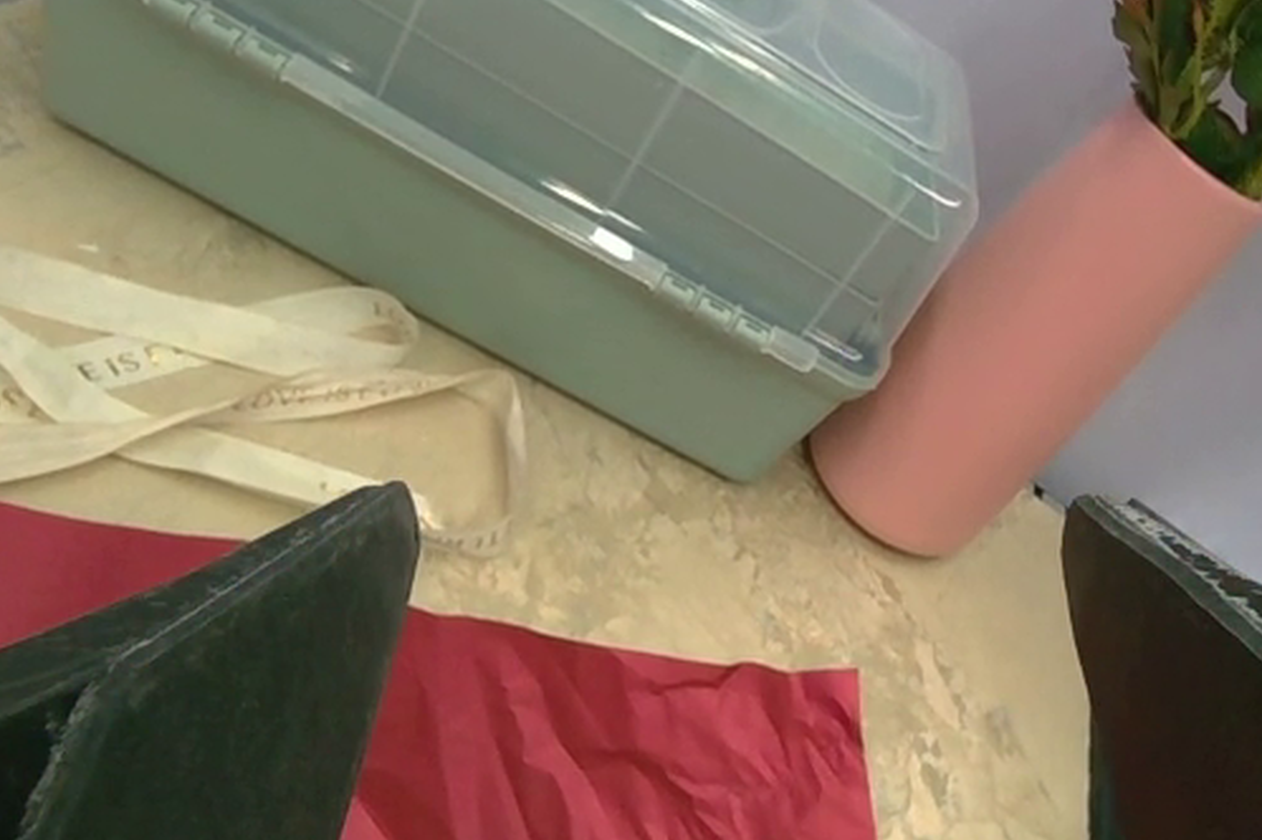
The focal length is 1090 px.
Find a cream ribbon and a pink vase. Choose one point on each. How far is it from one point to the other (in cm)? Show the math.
Cream ribbon: pixel (21, 416), depth ≈ 40.4 cm
Pink vase: pixel (1071, 284), depth ≈ 53.9 cm
Offset in the image plane ≈ 42.9 cm
Depth offset = 53.9 - 40.4 = 13.5 cm
Straight-line distance = sqrt(offset in the image plane^2 + depth offset^2) = sqrt(42.9^2 + 13.5^2) = 45.0 cm
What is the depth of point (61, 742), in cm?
7.5
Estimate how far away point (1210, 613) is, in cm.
9.9
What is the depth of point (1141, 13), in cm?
49.0
